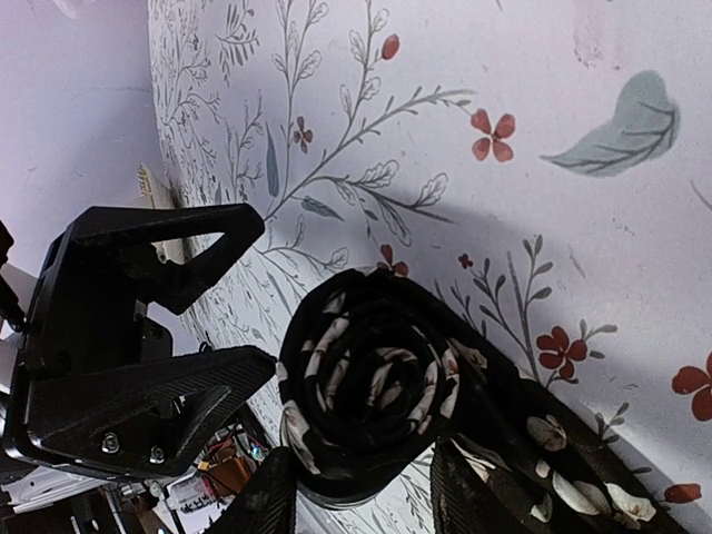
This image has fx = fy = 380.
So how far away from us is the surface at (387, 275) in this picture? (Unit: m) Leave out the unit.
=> 0.110
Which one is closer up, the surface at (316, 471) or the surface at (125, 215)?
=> surface at (316, 471)
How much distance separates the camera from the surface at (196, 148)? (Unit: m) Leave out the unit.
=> 0.282
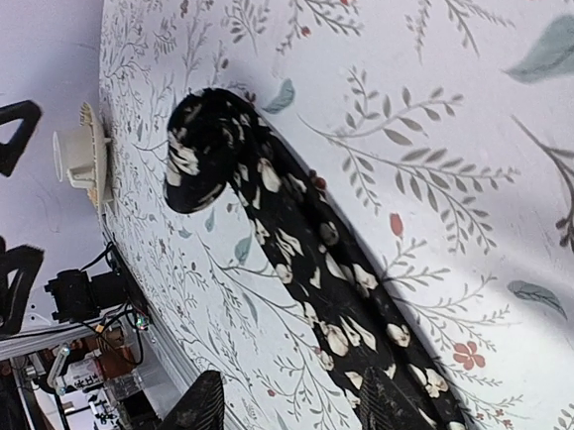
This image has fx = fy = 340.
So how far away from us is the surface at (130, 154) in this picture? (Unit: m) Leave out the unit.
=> 0.409
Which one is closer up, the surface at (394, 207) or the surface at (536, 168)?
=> surface at (536, 168)
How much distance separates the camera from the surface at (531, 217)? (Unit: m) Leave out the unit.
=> 0.090
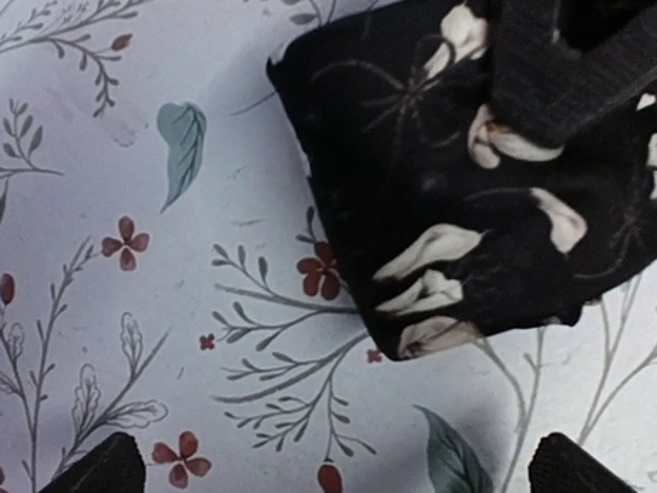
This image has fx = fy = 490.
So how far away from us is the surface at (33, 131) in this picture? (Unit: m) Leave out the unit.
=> 0.117
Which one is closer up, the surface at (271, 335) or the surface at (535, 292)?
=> surface at (535, 292)
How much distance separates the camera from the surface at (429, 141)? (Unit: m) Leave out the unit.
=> 0.079
